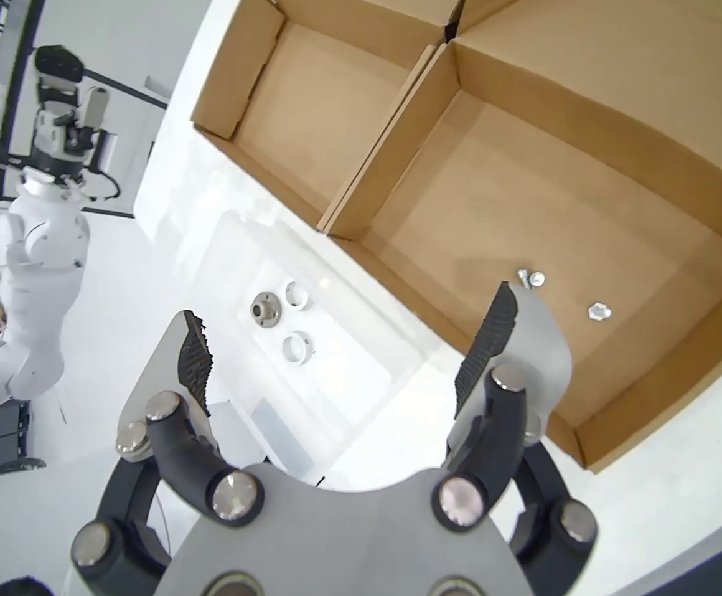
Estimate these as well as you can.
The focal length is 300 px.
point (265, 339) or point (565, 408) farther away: Point (265, 339)
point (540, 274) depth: 28.0 cm
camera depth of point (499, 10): 25.2 cm
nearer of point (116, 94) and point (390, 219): Point (390, 219)
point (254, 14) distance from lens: 39.4 cm
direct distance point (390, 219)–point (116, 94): 85.5 cm
